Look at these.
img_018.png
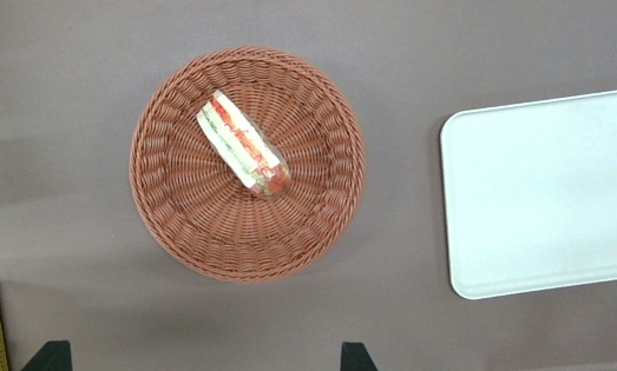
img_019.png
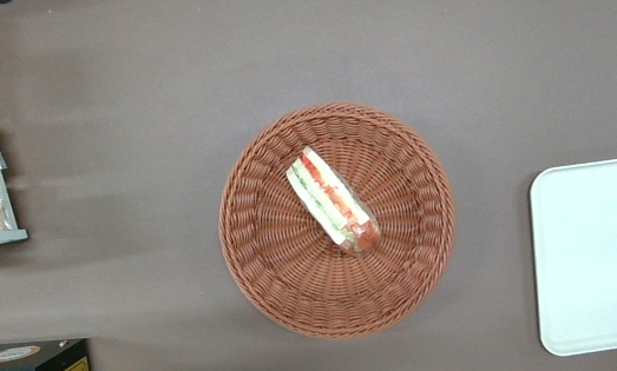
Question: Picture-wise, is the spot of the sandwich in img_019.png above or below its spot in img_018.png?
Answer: below

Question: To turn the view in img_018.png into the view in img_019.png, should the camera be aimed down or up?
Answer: up

